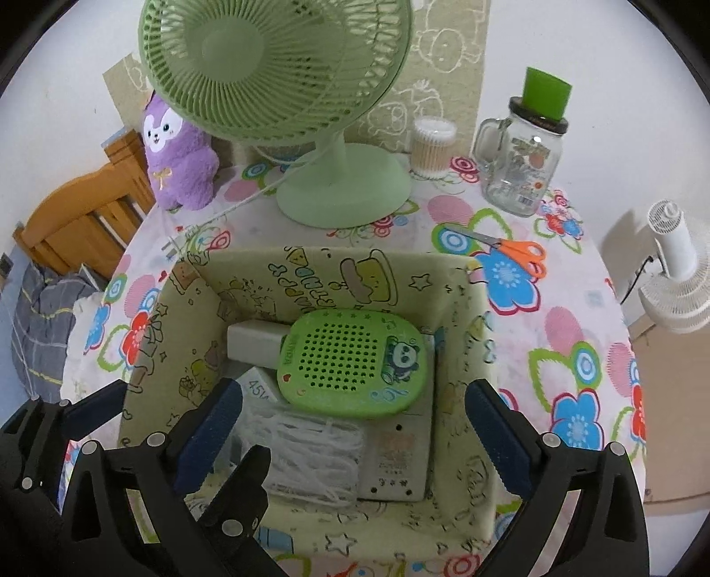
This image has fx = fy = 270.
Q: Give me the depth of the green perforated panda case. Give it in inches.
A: 6.4
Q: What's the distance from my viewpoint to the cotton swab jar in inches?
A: 11.0
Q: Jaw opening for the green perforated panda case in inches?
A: 3.6
